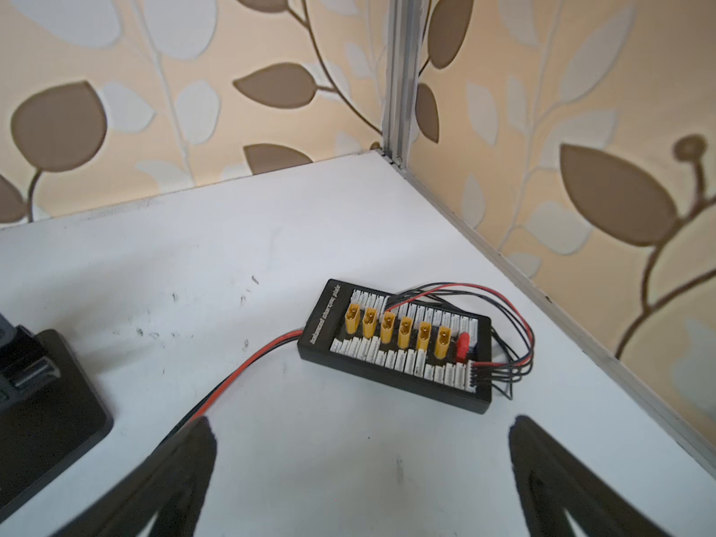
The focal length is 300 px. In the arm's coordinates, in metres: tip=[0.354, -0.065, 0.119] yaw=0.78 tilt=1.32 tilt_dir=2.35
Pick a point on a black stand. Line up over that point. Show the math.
Black stand: at (13, 455)
Spot straight below the gripper: (359, 516)
Error right in the image: about -0.208 m
Error up in the image: about 0.029 m
Image right, in the arm's axes = (cos(yaw), sin(yaw)) = (cos(0.78), sin(0.78)) = (0.711, 0.703)
Image up, in the arm's axes = (-sin(yaw), cos(yaw)) = (-0.703, 0.711)
Move = error right * image right + error up * image up = -0.208 * (0.711, 0.703) + 0.029 * (-0.703, 0.711) = (-0.168, -0.126) m
Goal = tip + move = (0.354, -0.065) + (-0.168, -0.126) = (0.186, -0.191) m
Length of the move = sqrt((-0.168)^2 + (-0.126)^2) = 0.210 m
Lined up before the move (within 0.02 m)? 0.210 >= 0.02, so no
